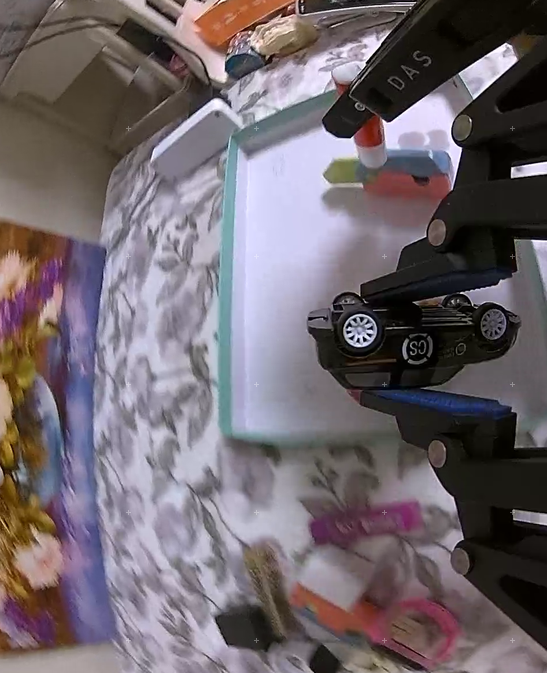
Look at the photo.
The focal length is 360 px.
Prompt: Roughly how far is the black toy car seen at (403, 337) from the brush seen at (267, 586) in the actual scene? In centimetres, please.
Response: 22.6 cm

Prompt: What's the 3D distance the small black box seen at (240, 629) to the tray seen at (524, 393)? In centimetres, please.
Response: 27.2 cm

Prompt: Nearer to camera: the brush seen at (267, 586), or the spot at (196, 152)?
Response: the brush seen at (267, 586)

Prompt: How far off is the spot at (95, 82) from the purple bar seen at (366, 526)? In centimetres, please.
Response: 85.1 cm

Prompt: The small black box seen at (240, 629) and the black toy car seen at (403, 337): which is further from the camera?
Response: the small black box

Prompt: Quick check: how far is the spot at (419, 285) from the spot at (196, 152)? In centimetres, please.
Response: 36.4 cm

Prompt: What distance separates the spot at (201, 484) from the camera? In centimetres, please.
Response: 29.1 cm

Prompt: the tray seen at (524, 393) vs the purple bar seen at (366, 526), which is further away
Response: the purple bar

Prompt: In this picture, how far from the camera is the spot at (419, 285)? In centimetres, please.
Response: 8.5 cm

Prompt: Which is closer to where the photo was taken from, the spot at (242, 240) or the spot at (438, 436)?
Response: the spot at (438, 436)

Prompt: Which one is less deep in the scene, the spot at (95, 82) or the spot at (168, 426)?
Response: the spot at (168, 426)

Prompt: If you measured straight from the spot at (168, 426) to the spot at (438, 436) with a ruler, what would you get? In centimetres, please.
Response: 29.4 cm

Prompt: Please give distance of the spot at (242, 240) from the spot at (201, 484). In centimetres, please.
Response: 22.0 cm

